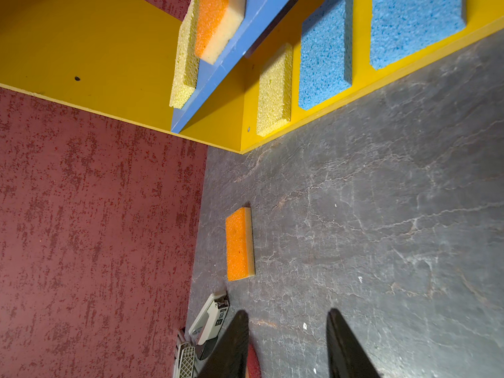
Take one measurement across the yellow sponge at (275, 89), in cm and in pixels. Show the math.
Real size: about 12.3 cm
Opposite edges: (273, 131), (277, 51)
Apparent size = sqrt((277 - 273)^2 + (131 - 51)^2) = 80 px
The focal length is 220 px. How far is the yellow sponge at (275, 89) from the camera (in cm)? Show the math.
Distance = focal length * real size / apparent size = 220 * 12.3 / 80 = 33.8 cm
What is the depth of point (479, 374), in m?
0.153
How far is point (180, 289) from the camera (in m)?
0.689
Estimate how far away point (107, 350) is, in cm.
57.7
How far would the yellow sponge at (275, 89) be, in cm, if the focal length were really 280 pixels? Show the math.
Distance = focal length * real size / apparent size = 280 * 12.3 / 80 = 43.0 cm
